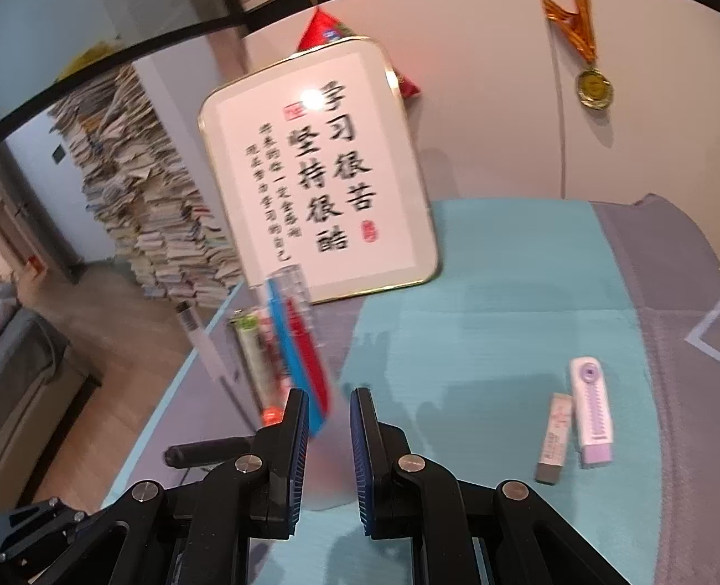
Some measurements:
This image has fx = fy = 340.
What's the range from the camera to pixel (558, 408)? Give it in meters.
~0.185m

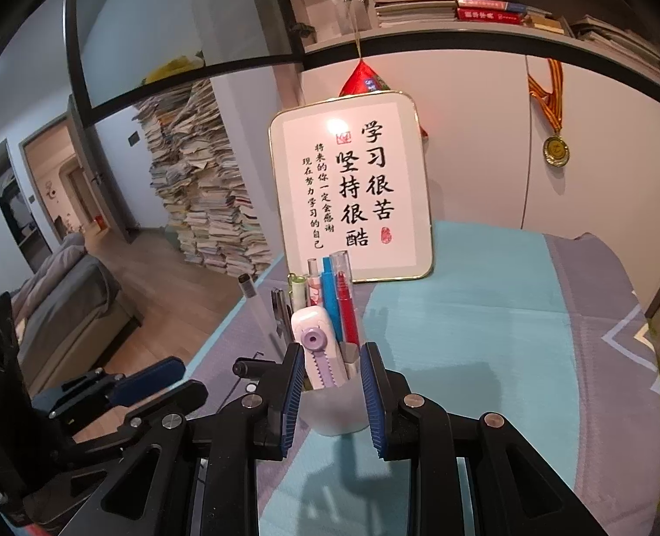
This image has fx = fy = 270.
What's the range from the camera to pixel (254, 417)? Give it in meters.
~0.067m

